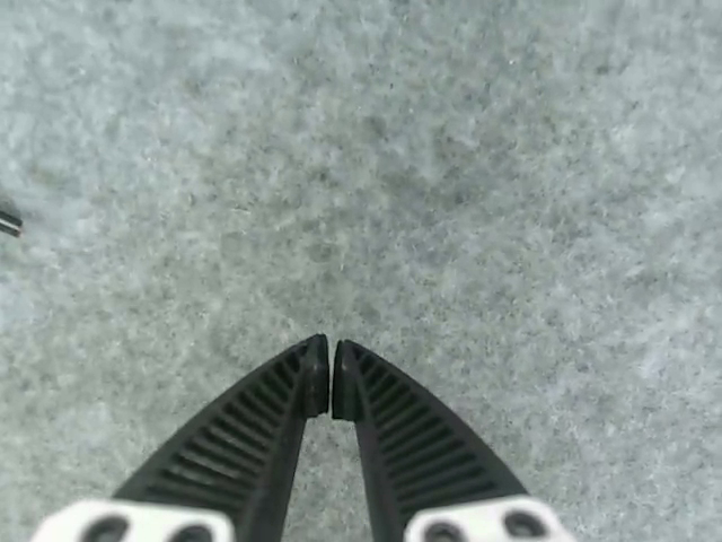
1. From where this photo was taken, how far away is pixel column 24, row 501, in inches?
From the lens, pixel column 24, row 501 is about 5.6 inches away.
2. i need the depth for pixel column 633, row 132
Answer in inches.
Pixel column 633, row 132 is at a depth of 5.6 inches.
3. depth from camera for pixel column 487, row 188
Answer in inches.
Measured from the camera, pixel column 487, row 188 is 5.6 inches away.
4. What's the depth to pixel column 340, row 22, in inches?
The distance between the camera and pixel column 340, row 22 comes out to 5.4 inches.
